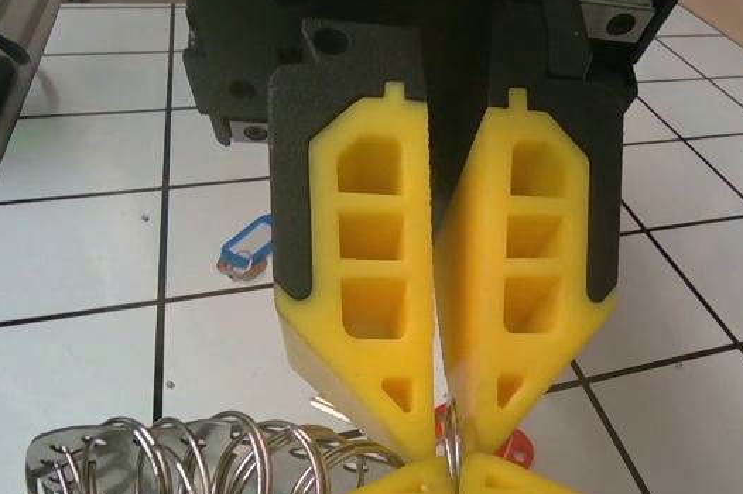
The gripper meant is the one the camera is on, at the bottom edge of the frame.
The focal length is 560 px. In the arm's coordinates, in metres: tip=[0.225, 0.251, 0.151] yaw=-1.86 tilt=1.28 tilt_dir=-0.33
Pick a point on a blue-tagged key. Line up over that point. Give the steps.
Blue-tagged key: at (249, 242)
Spot straight below the gripper: below the image
Error right in the image: about -0.102 m
Error up in the image: about 0.210 m
Image right, in the arm's axes = (cos(yaw), sin(yaw)) = (cos(-1.86), sin(-1.86)) = (-0.285, -0.958)
Image up, in the arm's axes = (-sin(yaw), cos(yaw)) = (0.958, -0.285)
Move = error right * image right + error up * image up = -0.102 * (-0.285, -0.958) + 0.210 * (0.958, -0.285) = (0.230, 0.038) m
Target = tip + move = (0.225, 0.251) + (0.230, 0.038) = (0.455, 0.289) m
Distance to move = sqrt(0.230^2 + 0.038^2) = 0.233 m
Lined up to begin with (within 0.02 m)? 0.233 >= 0.02, so no
